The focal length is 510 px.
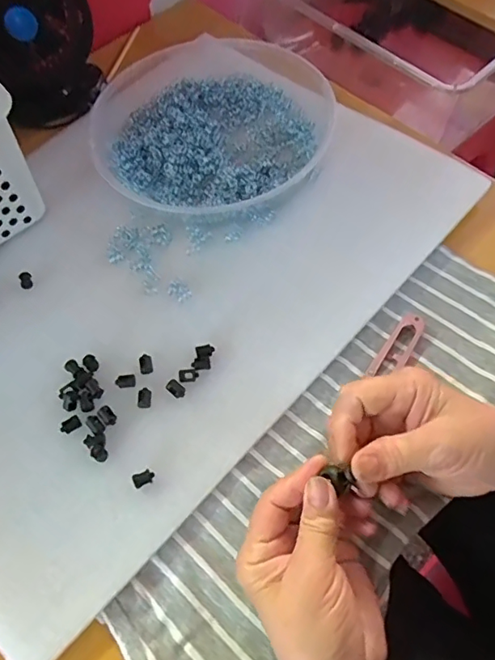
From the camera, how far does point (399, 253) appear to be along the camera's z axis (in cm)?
44.9

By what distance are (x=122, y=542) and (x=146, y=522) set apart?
2.0cm

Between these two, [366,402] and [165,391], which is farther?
[165,391]

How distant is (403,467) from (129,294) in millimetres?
252

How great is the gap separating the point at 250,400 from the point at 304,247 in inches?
5.86

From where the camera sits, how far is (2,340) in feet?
1.35

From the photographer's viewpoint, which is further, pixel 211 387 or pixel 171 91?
pixel 171 91

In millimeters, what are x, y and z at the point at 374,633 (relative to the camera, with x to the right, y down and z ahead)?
(72, 172, 291)

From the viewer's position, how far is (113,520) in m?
0.35

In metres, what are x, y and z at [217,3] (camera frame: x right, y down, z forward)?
(-0.041, -0.436, 0.688)

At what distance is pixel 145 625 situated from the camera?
12.96 inches

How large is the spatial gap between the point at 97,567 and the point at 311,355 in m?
0.21

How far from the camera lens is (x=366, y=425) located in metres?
0.33

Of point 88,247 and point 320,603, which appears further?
point 88,247

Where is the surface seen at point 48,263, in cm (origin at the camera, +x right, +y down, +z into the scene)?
(-17.4, -5.8, 45.1)

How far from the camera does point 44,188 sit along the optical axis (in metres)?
0.49

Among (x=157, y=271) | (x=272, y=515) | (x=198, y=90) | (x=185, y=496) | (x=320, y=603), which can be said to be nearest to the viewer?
(x=320, y=603)

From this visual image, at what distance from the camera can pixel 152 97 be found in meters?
0.54

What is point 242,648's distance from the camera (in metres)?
0.32

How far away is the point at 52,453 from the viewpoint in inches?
14.42

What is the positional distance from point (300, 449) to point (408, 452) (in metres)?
0.10

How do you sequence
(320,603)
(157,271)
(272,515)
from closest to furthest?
(320,603)
(272,515)
(157,271)

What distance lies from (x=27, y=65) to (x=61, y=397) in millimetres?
371
